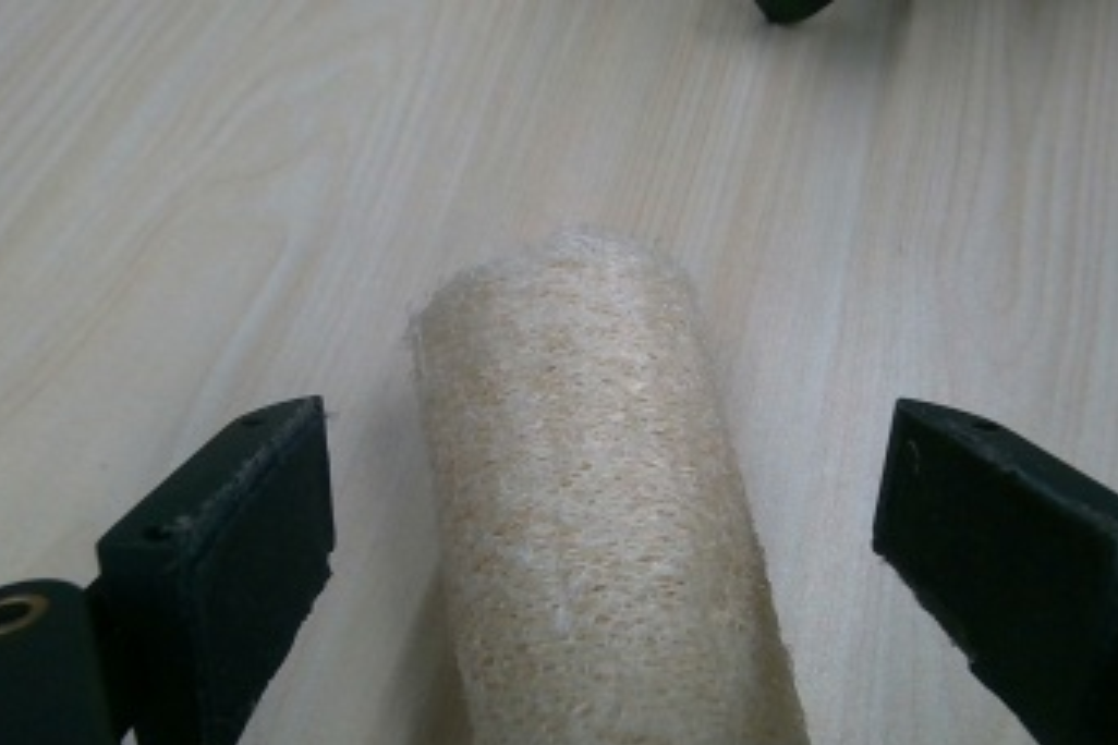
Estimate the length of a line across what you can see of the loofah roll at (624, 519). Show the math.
Actual span ≈ 4.4 cm
Opposite edges: (442, 554), (744, 496)
Apparent span = √((744 - 442)² + (554 - 496)²) = 308 px
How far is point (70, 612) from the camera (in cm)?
6.0
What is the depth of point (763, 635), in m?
0.094
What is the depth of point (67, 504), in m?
0.136
